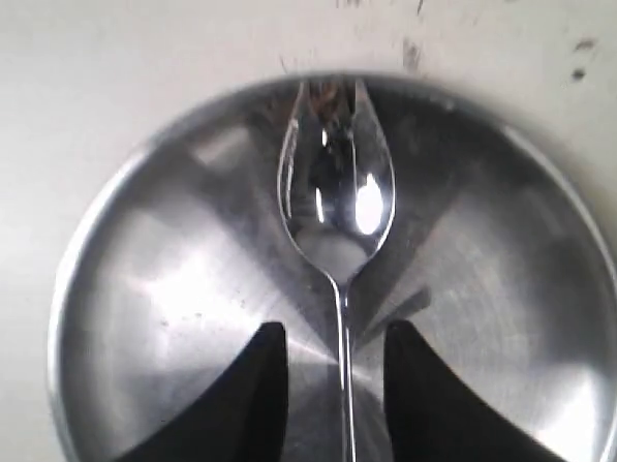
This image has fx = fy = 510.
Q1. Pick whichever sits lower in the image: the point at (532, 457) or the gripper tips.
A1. The point at (532, 457)

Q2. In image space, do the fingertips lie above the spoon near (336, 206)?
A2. No

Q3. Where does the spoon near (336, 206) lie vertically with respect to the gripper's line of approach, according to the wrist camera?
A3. Up: 0.7 inches

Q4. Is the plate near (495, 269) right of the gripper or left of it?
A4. Right

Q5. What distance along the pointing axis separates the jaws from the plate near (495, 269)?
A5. ~2.6 inches

